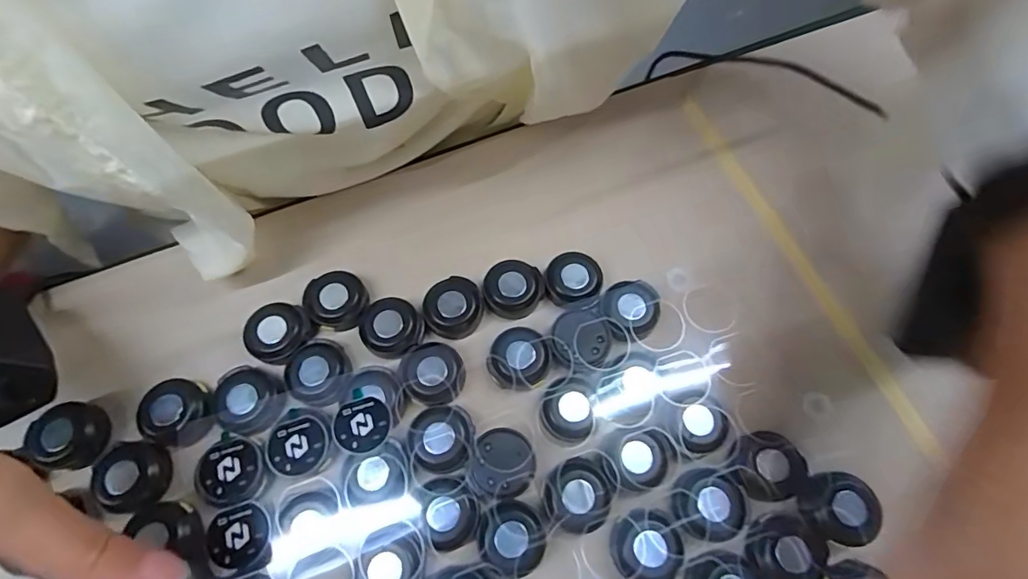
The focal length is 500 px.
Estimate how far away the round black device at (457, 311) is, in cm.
25.3
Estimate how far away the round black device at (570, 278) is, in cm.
25.7
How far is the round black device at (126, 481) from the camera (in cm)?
21.8
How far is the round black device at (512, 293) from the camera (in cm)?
25.7
